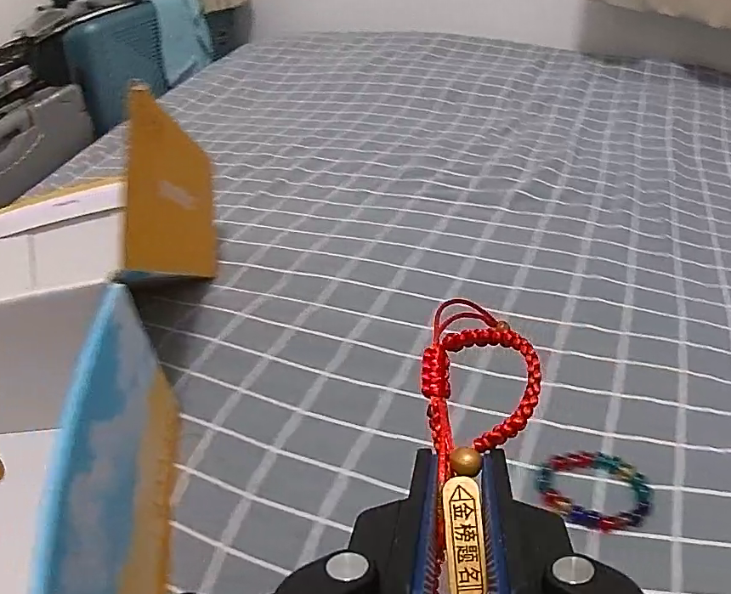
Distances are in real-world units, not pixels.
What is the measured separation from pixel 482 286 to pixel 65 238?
1.438 ft

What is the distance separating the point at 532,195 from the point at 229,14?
1.07m

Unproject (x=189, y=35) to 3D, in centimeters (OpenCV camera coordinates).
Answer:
(-44.9, -62.8, 111.0)

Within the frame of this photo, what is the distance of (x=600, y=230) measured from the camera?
0.52m

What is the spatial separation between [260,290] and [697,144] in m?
0.69

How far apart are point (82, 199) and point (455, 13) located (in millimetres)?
899

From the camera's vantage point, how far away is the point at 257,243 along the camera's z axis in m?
0.55

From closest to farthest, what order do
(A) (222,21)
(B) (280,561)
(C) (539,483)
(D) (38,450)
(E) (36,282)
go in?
(B) (280,561) → (C) (539,483) → (D) (38,450) → (E) (36,282) → (A) (222,21)

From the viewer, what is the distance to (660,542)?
235 millimetres

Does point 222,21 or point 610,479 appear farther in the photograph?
point 222,21

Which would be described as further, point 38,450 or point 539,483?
point 38,450

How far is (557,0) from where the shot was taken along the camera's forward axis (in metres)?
0.93

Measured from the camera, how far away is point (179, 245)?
398 millimetres

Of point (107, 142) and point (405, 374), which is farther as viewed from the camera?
point (107, 142)

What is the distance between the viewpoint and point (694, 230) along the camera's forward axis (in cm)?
51.5

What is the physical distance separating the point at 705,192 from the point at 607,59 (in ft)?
1.57

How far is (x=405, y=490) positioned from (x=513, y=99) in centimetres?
74.6

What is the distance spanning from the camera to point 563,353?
374 mm

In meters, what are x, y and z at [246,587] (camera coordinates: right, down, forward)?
(-0.072, 0.156, 0.252)

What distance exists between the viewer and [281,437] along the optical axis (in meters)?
0.33

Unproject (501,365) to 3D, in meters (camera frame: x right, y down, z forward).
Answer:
(0.099, 0.050, 0.369)

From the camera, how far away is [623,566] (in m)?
0.23

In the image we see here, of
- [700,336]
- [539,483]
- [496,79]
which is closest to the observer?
[539,483]
